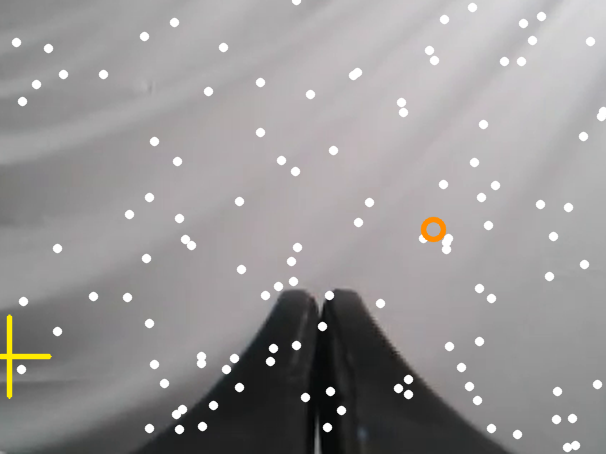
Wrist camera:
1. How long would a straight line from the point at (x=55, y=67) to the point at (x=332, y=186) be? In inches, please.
15.1
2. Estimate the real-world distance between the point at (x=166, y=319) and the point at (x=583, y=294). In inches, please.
20.4
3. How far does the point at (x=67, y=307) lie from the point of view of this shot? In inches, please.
36.4
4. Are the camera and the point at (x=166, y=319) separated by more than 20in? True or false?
True
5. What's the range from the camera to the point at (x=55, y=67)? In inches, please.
35.2
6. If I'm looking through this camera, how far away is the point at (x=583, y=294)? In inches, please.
33.0
